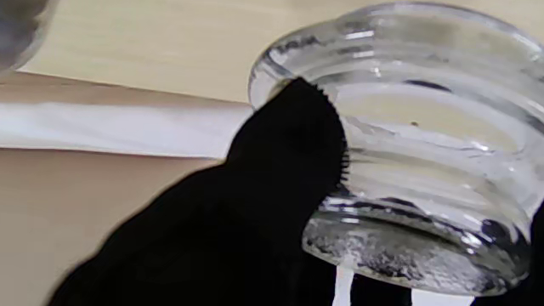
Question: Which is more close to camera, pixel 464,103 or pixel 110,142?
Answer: pixel 464,103

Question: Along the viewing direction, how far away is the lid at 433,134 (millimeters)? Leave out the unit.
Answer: 90

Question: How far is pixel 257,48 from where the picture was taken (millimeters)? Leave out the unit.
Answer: 378

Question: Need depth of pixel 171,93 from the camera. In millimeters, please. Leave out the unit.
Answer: 500

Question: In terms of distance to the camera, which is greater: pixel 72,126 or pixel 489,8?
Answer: pixel 72,126

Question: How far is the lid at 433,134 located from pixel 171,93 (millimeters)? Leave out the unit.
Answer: 433

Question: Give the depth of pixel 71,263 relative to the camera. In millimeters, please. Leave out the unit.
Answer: 452

